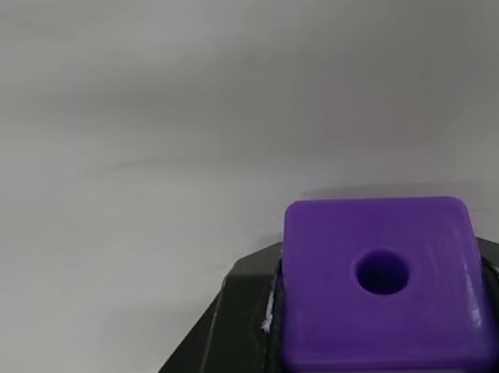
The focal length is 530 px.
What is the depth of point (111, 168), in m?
0.089
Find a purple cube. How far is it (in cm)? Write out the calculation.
Position in the image: (391, 338)
Edges: (285, 320), (491, 314)
Apparent size = √((491 − 285)² + (320 − 314)²) = 206 px
True size ≈ 2.8 cm
Distance from the camera = focal length × true size ÷ apparent size = 530 × 2.8 ÷ 206 = 7.2 cm
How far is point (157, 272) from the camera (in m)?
0.089
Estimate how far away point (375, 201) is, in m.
0.083
